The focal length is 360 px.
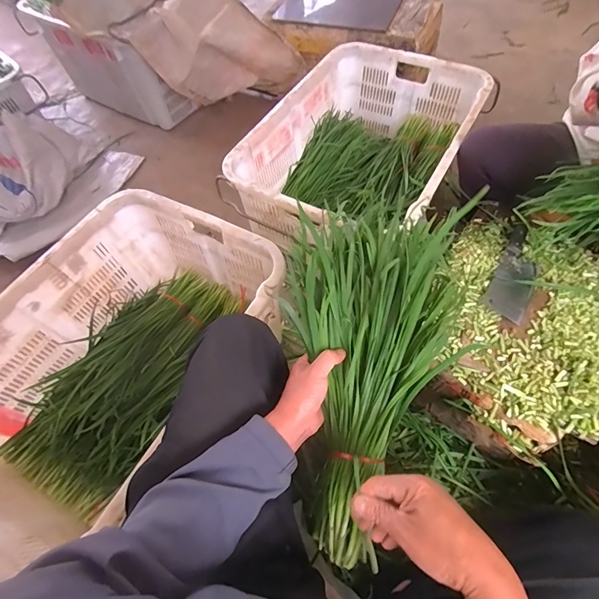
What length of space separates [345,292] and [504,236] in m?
0.513

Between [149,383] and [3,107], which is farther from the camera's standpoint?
[3,107]

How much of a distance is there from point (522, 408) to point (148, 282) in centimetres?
94.1

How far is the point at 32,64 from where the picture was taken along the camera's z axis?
6.563 feet

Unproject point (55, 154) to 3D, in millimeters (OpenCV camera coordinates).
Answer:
(-847, -503, 1263)

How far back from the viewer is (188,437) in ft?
1.498

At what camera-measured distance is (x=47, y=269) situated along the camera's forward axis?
0.742m

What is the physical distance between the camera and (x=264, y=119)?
94.2 cm

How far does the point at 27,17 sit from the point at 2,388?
1.651 metres

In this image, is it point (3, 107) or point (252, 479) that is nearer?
point (252, 479)

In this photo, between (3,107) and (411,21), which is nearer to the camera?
(3,107)

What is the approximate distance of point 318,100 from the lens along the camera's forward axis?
110.9 centimetres

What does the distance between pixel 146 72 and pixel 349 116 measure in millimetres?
807

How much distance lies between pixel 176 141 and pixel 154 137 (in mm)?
123

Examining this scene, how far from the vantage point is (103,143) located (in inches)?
62.14

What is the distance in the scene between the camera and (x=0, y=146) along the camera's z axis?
3.548ft

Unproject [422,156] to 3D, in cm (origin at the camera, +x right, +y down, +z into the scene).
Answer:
(37.1, -42.7, 108.0)

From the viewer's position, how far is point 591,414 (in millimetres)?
595

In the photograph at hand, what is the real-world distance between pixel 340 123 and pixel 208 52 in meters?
0.622

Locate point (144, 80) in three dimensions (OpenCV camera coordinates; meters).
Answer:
(-0.612, -0.864, 1.434)

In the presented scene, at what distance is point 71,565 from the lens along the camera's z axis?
335 mm

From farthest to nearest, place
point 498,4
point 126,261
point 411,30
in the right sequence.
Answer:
point 498,4, point 411,30, point 126,261

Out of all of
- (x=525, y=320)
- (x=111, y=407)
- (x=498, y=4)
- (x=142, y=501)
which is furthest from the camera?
(x=498, y=4)
